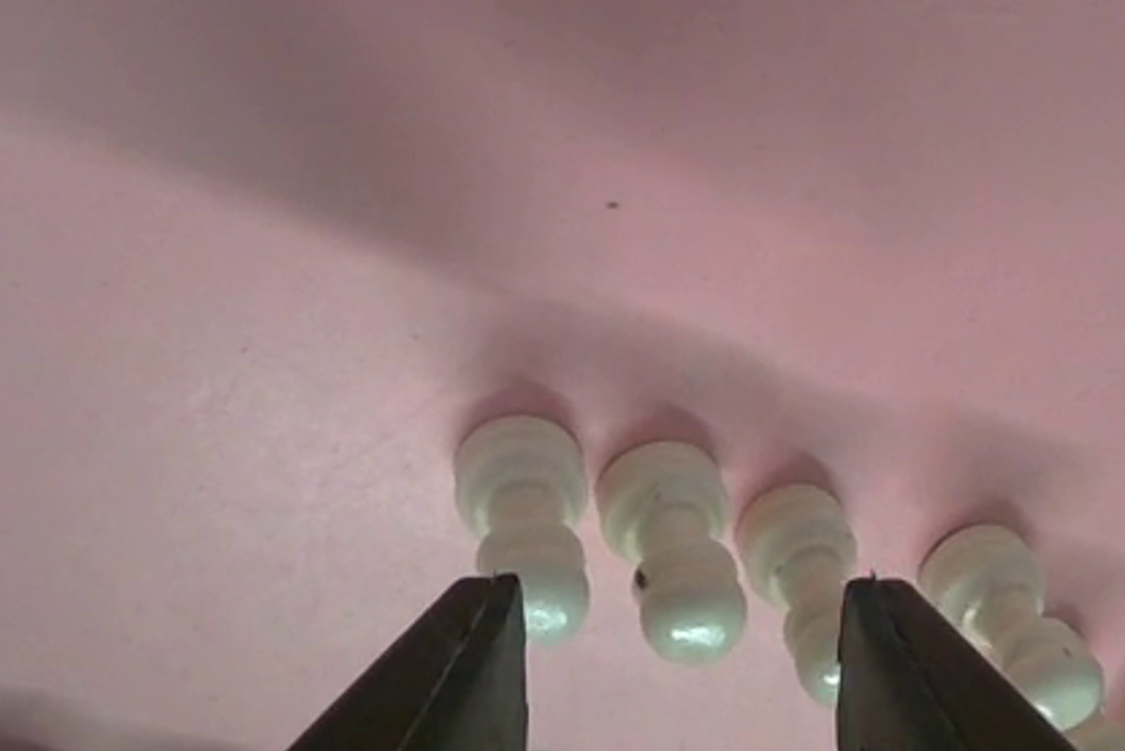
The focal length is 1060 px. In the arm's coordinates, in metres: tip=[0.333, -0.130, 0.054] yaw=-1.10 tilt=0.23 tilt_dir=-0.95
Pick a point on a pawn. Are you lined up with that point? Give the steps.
Pawn: at (662, 492)
Spot straight below the gripper: (614, 421)
Error right in the image ≈ 0.004 m
Error up in the image ≈ -0.007 m
Image right, in the arm's axes = (cos(yaw), sin(yaw)) = (cos(-1.10), sin(-1.10)) = (0.454, -0.891)
Image up, in the arm's axes = (-sin(yaw), cos(yaw)) = (0.891, 0.454)
Move = error right × image right + error up × image up = 0.004 × (0.454, -0.891) + (-0.007) × (0.891, 0.454) = (-0.004, -0.007) m
Goal = tip + move = (0.333, -0.130) + (-0.004, -0.007) = (0.329, -0.137) m
Length of the move = √((-0.004)² + (-0.007)²) = 0.008 m
Lined up (within 0.02 m)? 0.008 < 0.02, so yes
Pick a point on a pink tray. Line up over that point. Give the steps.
Pink tray: at (830, 39)
Spot straight below the gripper: (614, 421)
Error right in the image ≈ 0.025 m
Error up in the image ≈ 0.045 m
Image right, in the arm's axes = (cos(yaw), sin(yaw)) = (cos(-1.10), sin(-1.10)) = (0.454, -0.891)
Image up, in the arm's axes = (-sin(yaw), cos(yaw)) = (0.891, 0.454)
Move = error right × image right + error up × image up = 0.025 × (0.454, -0.891) + 0.045 × (0.891, 0.454) = (0.051, -0.002) m
Goal = tip + move = (0.333, -0.130) + (0.051, -0.002) = (0.384, -0.132) m
Length of the move = √(0.051² + (-0.002)²) = 0.051 m
Lined up already (within 0.02 m)? 0.051 ≥ 0.02, so no
